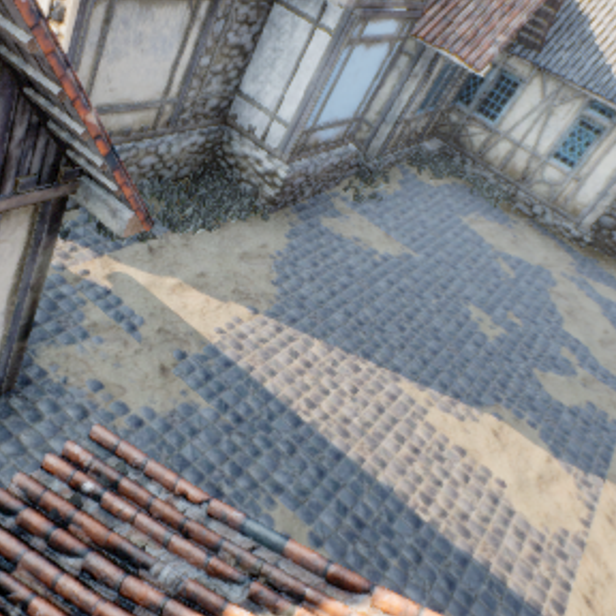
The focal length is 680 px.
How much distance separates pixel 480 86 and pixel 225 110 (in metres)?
9.89

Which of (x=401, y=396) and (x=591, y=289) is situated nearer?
(x=401, y=396)

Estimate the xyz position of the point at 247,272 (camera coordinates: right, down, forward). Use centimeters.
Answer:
(-114, -59, 1198)

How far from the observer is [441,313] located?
46.3 ft

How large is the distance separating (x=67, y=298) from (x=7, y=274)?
3153mm

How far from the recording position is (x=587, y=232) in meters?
21.0

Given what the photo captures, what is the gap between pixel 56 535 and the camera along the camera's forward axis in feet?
9.86

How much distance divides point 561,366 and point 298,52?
313 inches

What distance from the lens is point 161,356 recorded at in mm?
9277

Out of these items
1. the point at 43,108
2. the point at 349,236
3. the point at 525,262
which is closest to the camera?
the point at 43,108

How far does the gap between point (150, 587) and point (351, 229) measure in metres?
12.8

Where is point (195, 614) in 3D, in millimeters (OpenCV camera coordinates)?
(-479, 1296, 2779)

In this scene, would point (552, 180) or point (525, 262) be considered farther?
point (552, 180)

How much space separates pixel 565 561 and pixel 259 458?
455 cm

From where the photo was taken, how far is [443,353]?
42.3ft

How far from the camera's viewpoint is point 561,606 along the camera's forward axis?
30.4ft

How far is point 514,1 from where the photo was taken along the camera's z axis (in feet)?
53.9

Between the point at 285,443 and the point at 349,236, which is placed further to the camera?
the point at 349,236

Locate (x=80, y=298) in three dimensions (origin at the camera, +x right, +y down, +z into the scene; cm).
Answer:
(-329, -13, 940)

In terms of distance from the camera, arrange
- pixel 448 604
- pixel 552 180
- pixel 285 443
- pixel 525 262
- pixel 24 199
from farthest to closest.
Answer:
pixel 552 180, pixel 525 262, pixel 285 443, pixel 448 604, pixel 24 199

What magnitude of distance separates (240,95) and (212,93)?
883 mm

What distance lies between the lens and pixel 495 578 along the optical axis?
9074 mm

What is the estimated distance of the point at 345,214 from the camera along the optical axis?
15716 mm
